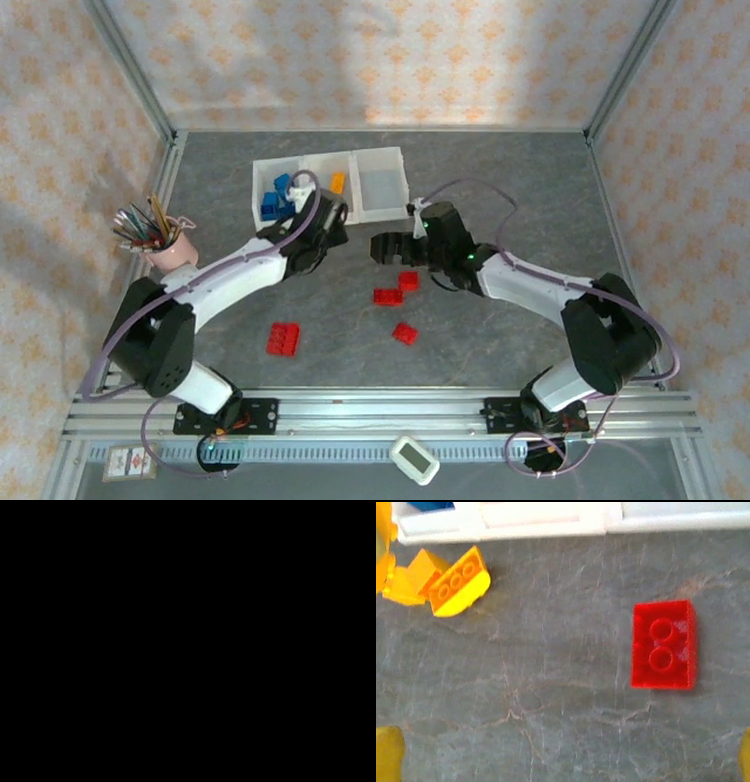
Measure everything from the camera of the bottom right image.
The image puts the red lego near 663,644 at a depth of 7.1 in.
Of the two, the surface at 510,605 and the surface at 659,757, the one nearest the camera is the surface at 659,757.
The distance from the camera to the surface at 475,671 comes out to 11.1 in.
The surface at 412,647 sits 13.3 in from the camera.
